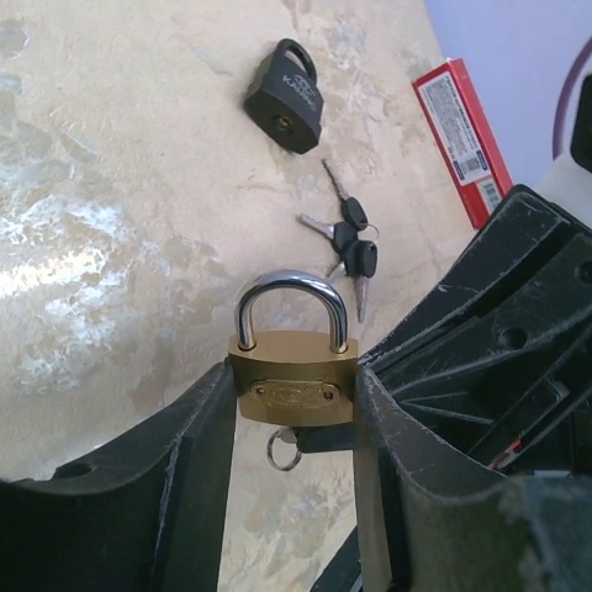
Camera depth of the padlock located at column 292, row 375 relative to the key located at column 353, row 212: closer.
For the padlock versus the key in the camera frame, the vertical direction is down.
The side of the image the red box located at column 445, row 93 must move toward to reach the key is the left.
